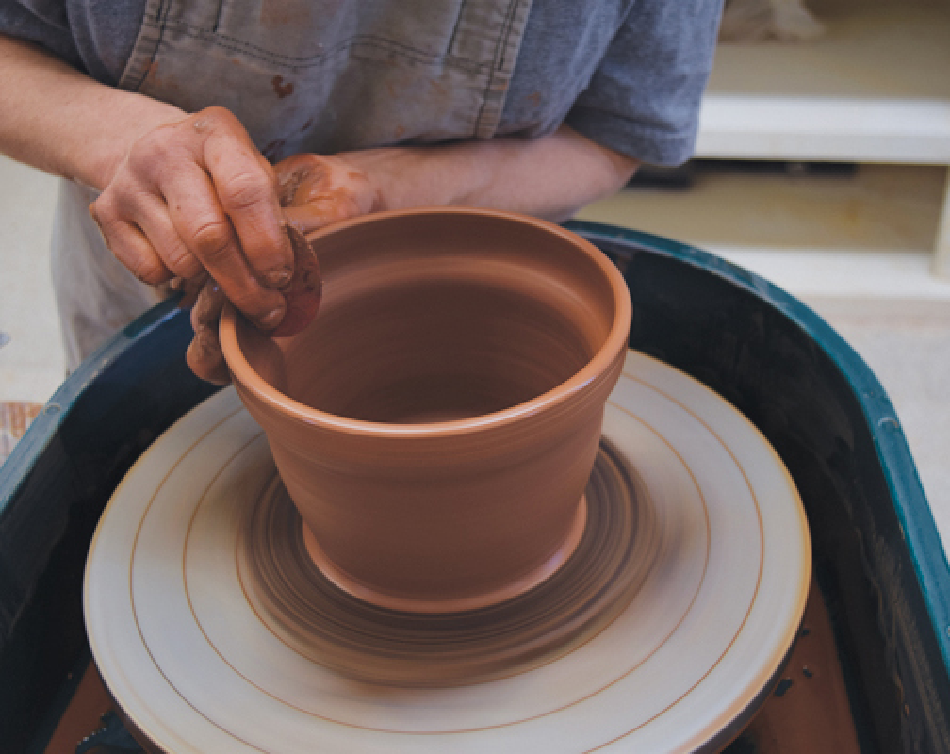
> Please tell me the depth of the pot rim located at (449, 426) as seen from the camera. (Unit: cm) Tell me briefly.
The estimated depth of the pot rim located at (449, 426) from the camera is 54.9 cm.
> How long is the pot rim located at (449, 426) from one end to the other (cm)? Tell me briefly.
The estimated length of the pot rim located at (449, 426) is 17.4 cm.
